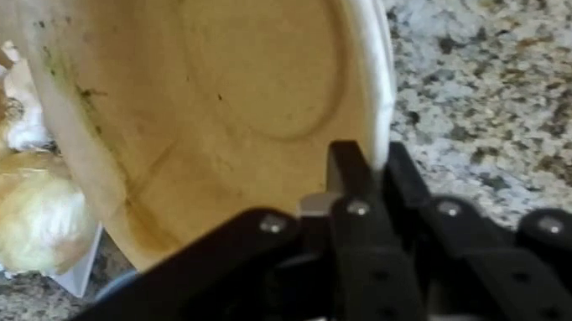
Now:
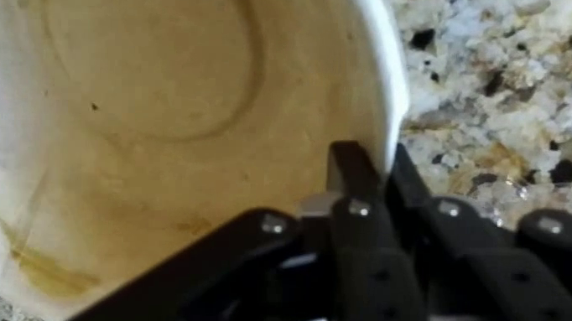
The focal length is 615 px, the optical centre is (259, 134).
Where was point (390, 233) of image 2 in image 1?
on the gripper
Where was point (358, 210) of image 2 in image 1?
on the gripper
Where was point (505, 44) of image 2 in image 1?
out of view
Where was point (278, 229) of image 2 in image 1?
on the gripper
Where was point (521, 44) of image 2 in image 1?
out of view
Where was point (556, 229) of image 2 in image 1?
on the gripper
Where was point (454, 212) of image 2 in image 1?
on the gripper
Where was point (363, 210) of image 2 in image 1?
on the gripper
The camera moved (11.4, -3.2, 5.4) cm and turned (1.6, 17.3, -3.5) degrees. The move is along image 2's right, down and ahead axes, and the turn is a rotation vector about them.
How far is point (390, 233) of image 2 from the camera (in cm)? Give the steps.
Match in image 1: it moves with the camera, so can't triangulate
Estimated depth ~ 11.9 cm
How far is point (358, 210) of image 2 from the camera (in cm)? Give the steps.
Match in image 1: it moves with the camera, so can't triangulate
Estimated depth ~ 12.6 cm
